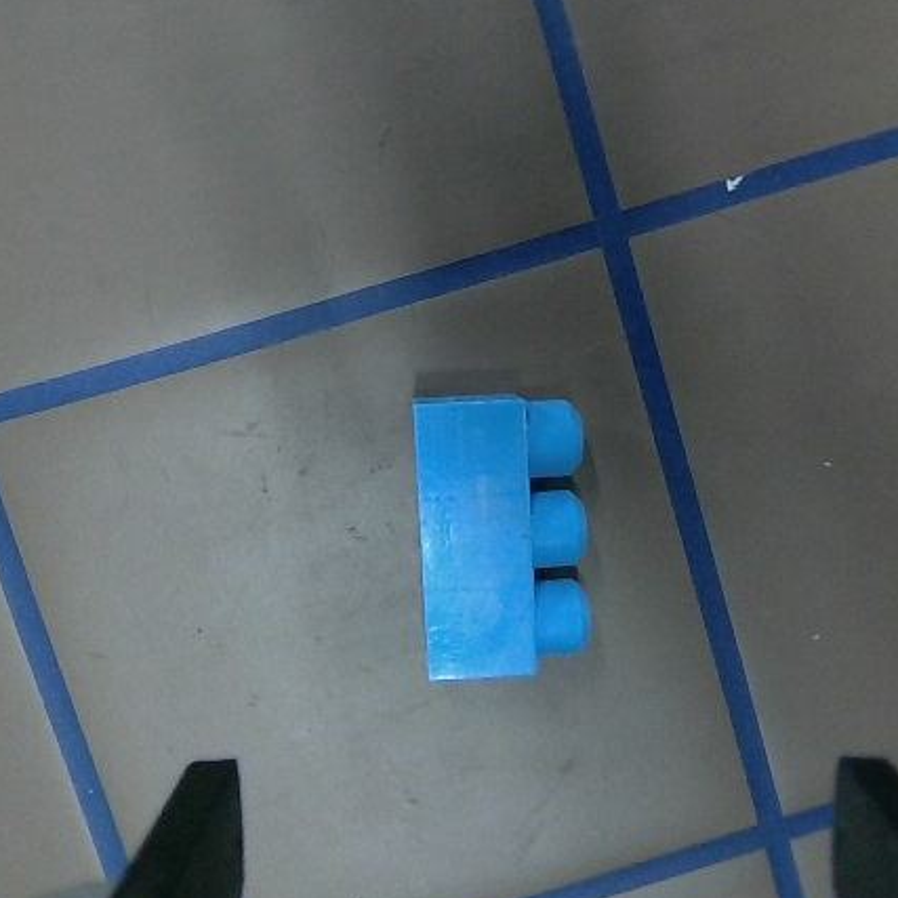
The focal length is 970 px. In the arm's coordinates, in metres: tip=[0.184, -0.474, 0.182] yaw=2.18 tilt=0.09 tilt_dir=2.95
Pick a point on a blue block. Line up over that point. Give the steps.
Blue block: pixel (493, 533)
Going straight down, the gripper lands at: (477, 572)
Offset right in the picture ≈ 0.005 m
Offset up in the picture ≈ 0.014 m
Picture right, in the arm's axes = (cos(yaw), sin(yaw)) = (cos(2.18), sin(2.18)) = (-0.572, 0.820)
Picture up, in the arm's axes = (-sin(yaw), cos(yaw)) = (-0.820, -0.572)
Move = offset right × picture right + offset up × picture up = 0.005 × (-0.572, 0.820) + 0.014 × (-0.820, -0.572) = (-0.014, -0.004) m
Target = tip + move = (0.184, -0.474) + (-0.014, -0.004) = (0.170, -0.478) m
Distance to move = √((-0.014)² + (-0.004)²) = 0.015 m
Lined up before moving (within 0.02 m)? 0.015 < 0.02, so yes
